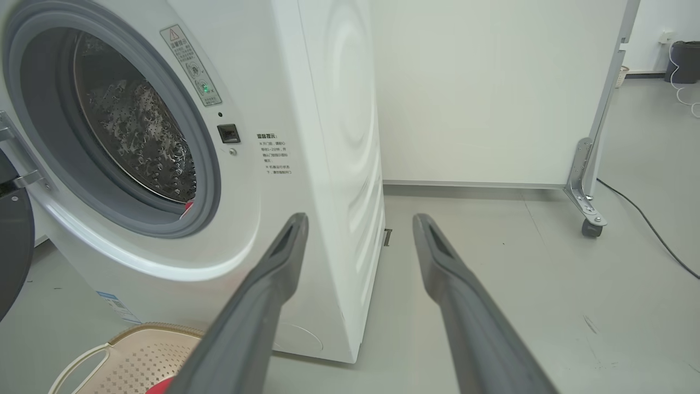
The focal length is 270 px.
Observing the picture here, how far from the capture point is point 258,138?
0.284 meters

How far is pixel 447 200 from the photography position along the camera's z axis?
3.333ft

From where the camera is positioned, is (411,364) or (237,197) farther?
(411,364)

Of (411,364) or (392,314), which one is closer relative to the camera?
(411,364)

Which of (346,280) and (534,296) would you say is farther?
(534,296)

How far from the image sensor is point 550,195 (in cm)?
95.7

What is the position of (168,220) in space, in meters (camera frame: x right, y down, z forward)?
(-0.296, 0.008, 0.443)

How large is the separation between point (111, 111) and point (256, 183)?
40.8cm

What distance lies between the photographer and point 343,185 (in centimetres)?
41.3

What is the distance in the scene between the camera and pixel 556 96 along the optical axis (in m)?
0.738

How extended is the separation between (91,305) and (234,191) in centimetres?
78.8

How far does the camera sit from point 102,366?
462 millimetres

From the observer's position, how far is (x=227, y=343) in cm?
6.2

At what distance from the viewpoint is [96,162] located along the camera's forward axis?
0.466 metres

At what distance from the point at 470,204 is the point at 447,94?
0.398 m

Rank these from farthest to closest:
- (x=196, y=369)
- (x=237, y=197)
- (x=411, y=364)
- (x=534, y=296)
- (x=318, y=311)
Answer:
(x=534, y=296)
(x=411, y=364)
(x=318, y=311)
(x=237, y=197)
(x=196, y=369)

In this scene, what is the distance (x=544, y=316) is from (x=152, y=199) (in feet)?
2.815

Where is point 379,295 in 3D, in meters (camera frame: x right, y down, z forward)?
(0.086, 0.206, 0.694)

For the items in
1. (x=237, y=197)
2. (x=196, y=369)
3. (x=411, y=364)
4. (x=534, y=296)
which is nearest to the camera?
(x=196, y=369)

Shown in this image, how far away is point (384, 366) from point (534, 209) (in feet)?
2.483

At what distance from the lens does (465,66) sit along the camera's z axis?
29.66 inches

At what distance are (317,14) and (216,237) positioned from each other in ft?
1.104

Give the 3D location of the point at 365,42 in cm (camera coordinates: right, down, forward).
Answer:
(3.8, -35.6, 54.4)
